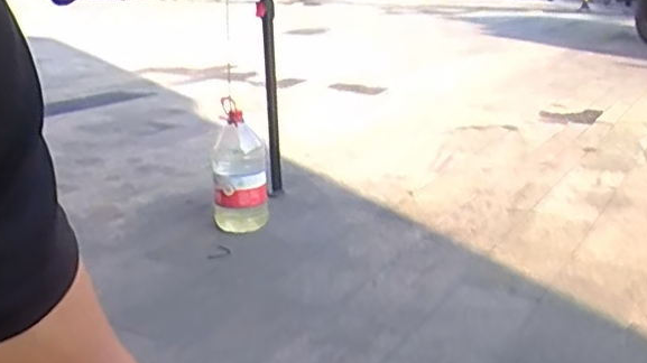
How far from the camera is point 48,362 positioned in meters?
0.293

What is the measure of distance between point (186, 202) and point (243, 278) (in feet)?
1.571

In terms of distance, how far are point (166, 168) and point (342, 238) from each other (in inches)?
31.14

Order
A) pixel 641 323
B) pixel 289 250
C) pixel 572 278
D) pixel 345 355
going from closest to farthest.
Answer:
pixel 345 355
pixel 641 323
pixel 572 278
pixel 289 250

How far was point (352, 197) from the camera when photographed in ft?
6.814

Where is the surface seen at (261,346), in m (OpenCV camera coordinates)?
(-0.125, 0.337, 1.390)

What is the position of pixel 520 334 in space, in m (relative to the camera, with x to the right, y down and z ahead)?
(0.421, 0.327, 1.428)

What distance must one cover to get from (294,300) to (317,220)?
18.49 inches

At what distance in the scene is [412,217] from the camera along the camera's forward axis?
1.979 meters

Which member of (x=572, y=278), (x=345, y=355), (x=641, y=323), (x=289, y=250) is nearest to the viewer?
(x=345, y=355)

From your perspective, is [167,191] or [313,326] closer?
[313,326]

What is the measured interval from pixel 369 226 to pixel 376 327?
0.514 meters

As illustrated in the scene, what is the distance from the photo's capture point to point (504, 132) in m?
2.886

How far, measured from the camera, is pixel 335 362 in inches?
51.63

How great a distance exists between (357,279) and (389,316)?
0.165 m

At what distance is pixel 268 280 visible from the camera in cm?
164.3

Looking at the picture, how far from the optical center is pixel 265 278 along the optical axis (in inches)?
65.23

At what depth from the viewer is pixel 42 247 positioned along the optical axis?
0.292m

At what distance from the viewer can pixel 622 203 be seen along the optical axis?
7.300 ft

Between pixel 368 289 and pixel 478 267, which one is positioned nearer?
pixel 368 289

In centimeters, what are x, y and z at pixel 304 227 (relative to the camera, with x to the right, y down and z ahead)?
(-5.3, 13.2, 193.8)

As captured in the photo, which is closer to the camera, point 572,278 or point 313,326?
point 313,326

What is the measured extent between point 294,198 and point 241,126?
15.06 inches
